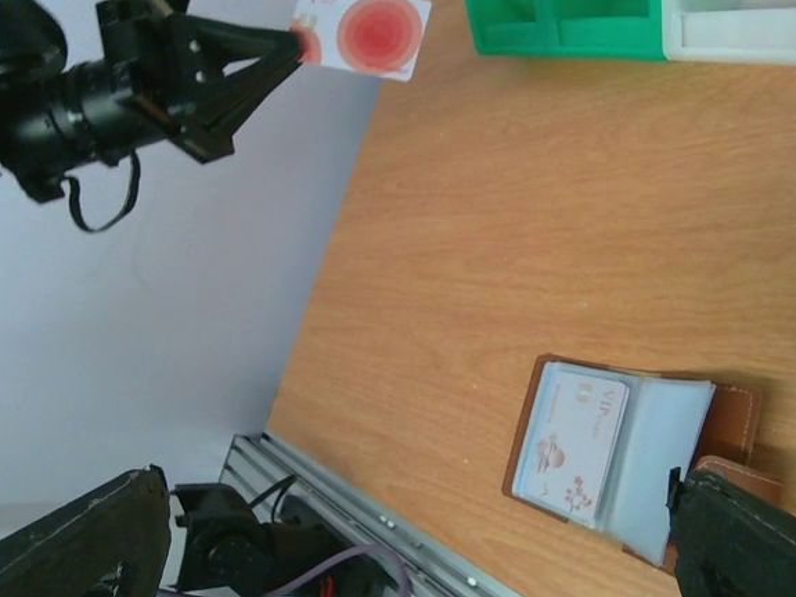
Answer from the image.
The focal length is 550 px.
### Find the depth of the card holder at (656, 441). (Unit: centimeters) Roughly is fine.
~30 cm

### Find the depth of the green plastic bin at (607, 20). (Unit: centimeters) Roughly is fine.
~40 cm

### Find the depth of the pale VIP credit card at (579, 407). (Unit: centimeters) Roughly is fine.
~35 cm

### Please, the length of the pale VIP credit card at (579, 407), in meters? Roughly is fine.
~0.09 m

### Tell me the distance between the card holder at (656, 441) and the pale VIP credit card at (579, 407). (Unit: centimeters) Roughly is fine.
~6 cm

